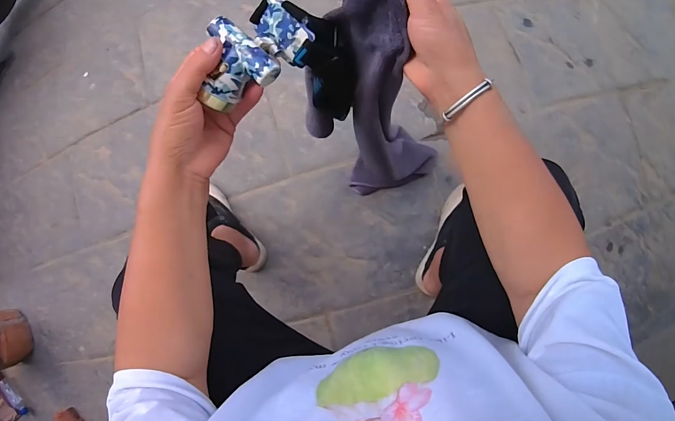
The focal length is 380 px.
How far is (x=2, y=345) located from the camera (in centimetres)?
70.4

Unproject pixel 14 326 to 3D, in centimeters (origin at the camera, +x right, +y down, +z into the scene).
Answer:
(-91.5, 33.3, 76.6)

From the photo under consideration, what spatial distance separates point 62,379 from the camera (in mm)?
847

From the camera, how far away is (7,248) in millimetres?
850

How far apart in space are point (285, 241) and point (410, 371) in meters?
0.545

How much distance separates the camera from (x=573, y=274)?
0.898ft

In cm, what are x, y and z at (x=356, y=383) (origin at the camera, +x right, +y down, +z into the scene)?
(1.9, 14.1, 29.0)

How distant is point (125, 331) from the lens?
0.937 ft

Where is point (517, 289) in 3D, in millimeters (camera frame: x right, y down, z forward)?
(170, 71, 323)

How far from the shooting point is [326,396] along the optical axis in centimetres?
27.9

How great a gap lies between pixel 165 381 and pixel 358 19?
1.160 ft

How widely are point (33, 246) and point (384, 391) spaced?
107.8 centimetres

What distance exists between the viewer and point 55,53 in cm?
86.5

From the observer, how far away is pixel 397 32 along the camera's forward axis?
0.282 metres

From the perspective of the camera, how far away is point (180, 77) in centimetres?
26.0
